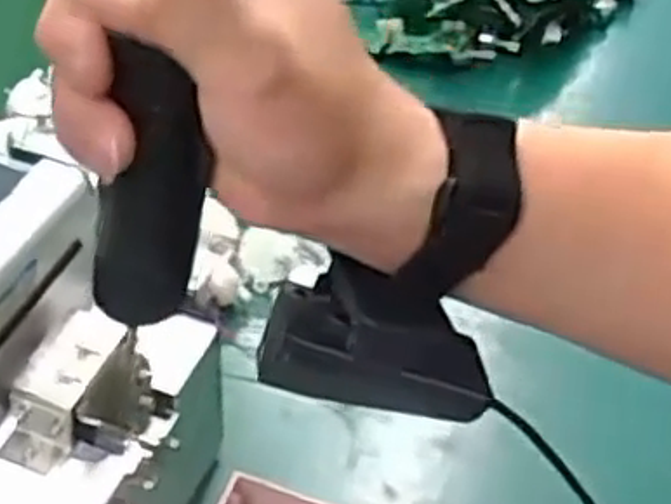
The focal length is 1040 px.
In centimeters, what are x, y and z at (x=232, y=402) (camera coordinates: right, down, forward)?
(-5.0, 7.1, 50.5)

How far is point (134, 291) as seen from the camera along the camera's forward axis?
346mm

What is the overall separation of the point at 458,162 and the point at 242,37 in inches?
3.22

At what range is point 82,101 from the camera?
0.280m

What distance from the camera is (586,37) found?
807 millimetres

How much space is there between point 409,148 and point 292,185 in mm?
36

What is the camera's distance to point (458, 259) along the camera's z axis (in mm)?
320

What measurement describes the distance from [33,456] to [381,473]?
0.547ft

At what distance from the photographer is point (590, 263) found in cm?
32.8

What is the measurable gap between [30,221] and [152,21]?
161 millimetres

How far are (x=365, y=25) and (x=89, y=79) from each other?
0.528 metres

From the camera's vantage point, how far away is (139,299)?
348 mm

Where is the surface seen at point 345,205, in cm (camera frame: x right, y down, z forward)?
(0.2, -1.3, 30.0)

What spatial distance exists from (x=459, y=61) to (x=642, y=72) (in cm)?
13.6

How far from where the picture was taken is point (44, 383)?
1.256 ft

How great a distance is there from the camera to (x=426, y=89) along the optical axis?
0.746 meters

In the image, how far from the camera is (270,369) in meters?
0.345

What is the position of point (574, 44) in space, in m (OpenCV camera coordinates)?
(0.177, -0.157, 0.799)
